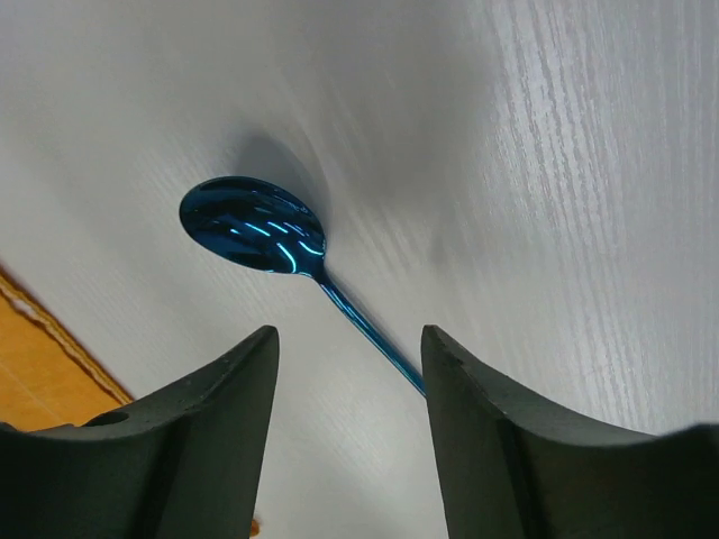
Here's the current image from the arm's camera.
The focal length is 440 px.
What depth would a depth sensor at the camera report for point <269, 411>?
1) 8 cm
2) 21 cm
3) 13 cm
3) 13 cm
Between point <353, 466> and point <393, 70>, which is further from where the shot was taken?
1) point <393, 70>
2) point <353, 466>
2) point <353, 466>
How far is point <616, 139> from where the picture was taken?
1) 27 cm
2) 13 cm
2) 13 cm
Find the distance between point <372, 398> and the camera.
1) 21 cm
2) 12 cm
1) 21 cm
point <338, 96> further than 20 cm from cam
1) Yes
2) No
2) No
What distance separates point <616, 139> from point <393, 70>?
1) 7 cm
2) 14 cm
1) 7 cm
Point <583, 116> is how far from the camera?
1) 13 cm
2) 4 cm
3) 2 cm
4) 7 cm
1) 13 cm
